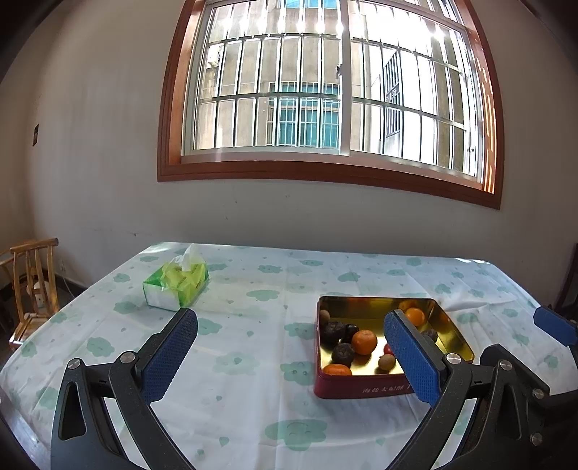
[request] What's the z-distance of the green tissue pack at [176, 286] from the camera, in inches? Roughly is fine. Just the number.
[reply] 15
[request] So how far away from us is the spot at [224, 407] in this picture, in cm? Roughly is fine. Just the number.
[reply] 21
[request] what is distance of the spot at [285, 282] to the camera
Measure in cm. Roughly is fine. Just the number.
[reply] 52
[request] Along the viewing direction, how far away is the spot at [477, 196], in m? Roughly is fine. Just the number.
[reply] 0.68
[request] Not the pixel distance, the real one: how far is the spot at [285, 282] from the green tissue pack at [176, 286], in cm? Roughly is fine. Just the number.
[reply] 25
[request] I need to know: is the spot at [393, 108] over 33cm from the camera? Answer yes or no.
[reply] Yes.
